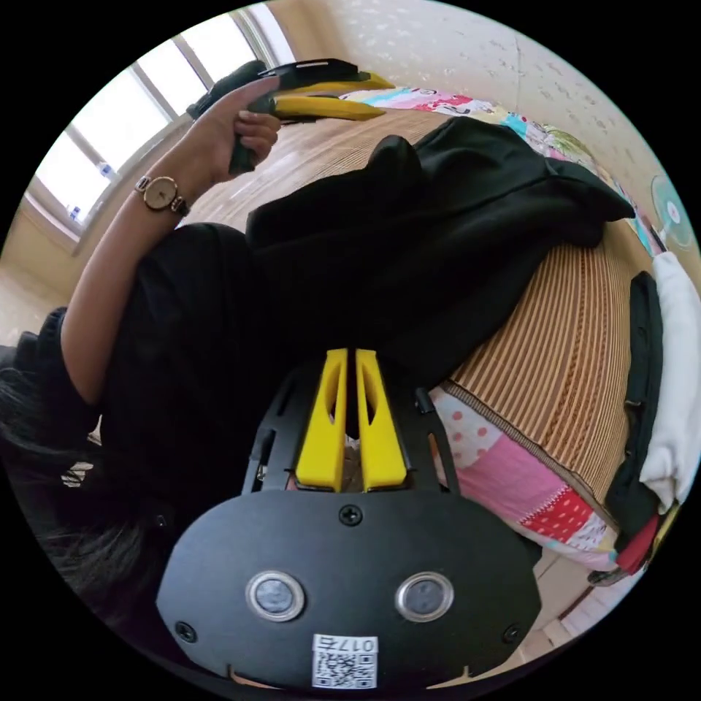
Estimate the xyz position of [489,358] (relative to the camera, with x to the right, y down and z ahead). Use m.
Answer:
(0.123, 0.000, 0.159)

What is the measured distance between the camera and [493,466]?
0.137 metres

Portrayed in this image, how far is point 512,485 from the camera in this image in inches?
4.99

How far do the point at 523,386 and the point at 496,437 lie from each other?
0.053m

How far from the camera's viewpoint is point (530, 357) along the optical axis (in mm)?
150

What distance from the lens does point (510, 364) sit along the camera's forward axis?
0.153 metres

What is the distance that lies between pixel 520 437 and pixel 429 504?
0.158 metres

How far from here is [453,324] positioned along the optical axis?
167 mm

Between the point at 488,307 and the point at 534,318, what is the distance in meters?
0.059

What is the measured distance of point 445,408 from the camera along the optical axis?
158 mm

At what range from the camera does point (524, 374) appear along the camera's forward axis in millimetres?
148

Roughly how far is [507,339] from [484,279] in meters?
0.062

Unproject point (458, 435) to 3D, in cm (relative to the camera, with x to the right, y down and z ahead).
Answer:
(9.0, 6.4, 15.0)

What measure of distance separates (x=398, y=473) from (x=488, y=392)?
0.454 ft

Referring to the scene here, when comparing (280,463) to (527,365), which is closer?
(280,463)

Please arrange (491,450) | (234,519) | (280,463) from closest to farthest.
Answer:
(234,519)
(280,463)
(491,450)

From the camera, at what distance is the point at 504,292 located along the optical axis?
0.161 metres

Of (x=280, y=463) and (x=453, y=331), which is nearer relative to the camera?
(x=280, y=463)

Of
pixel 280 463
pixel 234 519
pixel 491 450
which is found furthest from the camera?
pixel 491 450

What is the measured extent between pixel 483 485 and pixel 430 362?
12.2cm

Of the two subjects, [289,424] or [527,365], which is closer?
[289,424]

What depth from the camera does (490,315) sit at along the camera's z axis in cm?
16.1

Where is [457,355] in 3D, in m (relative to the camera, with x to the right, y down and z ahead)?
(0.089, -0.002, 0.159)
